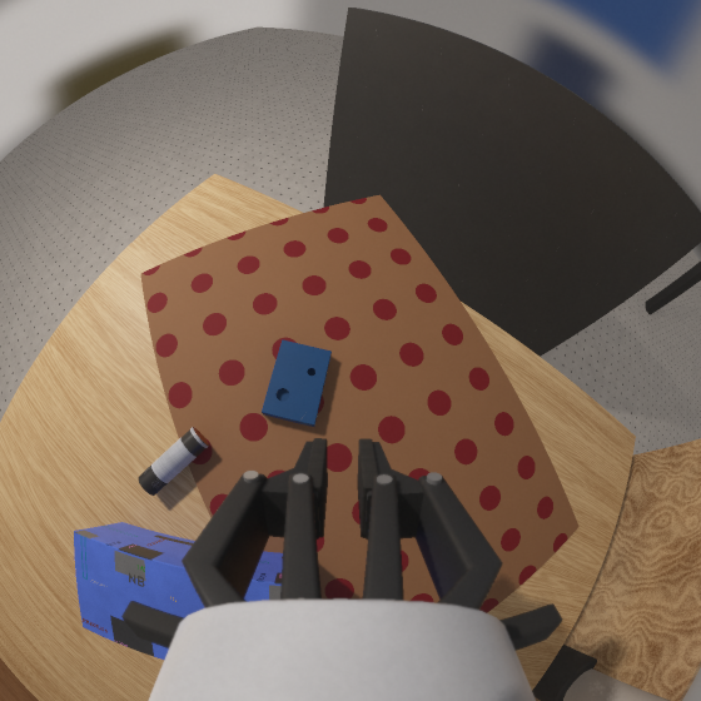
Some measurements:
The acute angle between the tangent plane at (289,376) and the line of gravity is 90 deg.
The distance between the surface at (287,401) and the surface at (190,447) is 9.0 cm.
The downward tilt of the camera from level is 67 deg.
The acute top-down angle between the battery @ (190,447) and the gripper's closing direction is 46 deg.
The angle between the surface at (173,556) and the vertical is 0 deg.
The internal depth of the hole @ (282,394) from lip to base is 0.5 cm.
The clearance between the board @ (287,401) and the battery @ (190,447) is 5.4 cm.
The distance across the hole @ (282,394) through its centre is 1.1 cm.
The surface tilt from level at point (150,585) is 0 deg.
